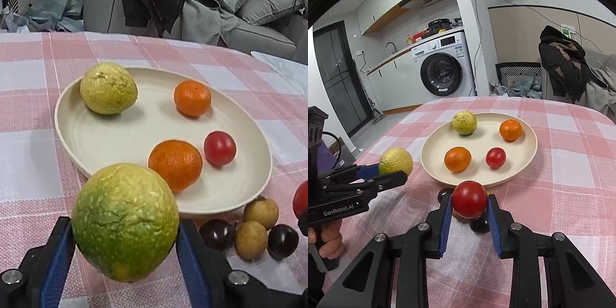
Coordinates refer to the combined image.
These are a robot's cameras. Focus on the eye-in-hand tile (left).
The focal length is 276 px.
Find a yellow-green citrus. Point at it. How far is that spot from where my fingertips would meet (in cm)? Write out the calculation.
Where the fingertips would meet: at (124, 224), depth: about 13.1 cm
Yellow-green citrus: at (109, 88), depth: about 23.2 cm
Ahead = object depth - fingertip depth = 23.2 - 13.1 = 10.1 cm
Right of the fingertips: about -1.3 cm
Down from the fingertips: about -9.0 cm
Straight-line distance = sqrt(ahead^2 + right^2 + down^2) = sqrt(10.1^2 + (-1.3)^2 + (-9.0)^2) = 13.6 cm
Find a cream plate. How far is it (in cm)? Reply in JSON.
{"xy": [96, 135], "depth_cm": 23.7}
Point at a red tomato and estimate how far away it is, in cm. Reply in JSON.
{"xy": [219, 148], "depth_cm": 22.1}
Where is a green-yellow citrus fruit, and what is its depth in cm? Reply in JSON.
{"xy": [124, 222], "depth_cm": 9.7}
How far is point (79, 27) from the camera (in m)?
1.468
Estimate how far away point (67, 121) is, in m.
0.229
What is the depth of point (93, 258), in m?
0.103
